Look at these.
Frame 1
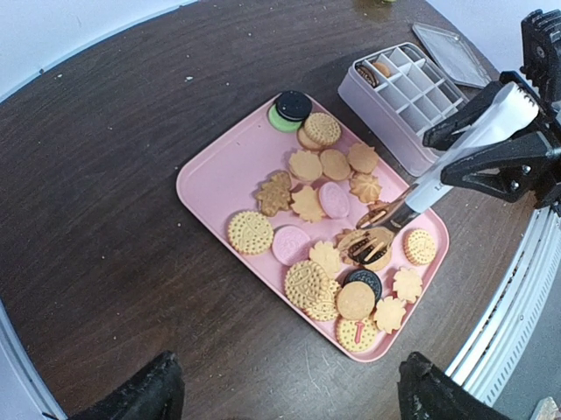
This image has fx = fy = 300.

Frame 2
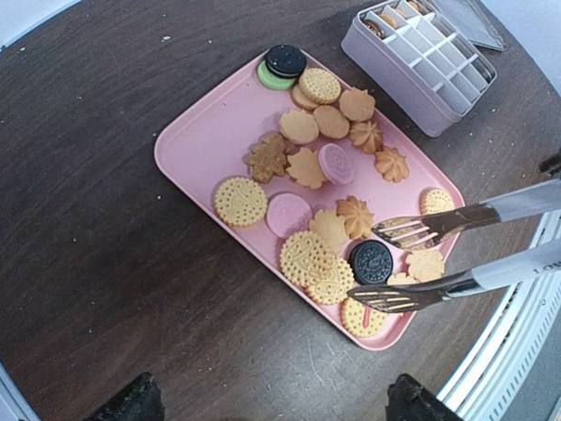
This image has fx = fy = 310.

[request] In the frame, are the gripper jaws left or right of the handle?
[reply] left
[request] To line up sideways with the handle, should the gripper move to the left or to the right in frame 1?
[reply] right
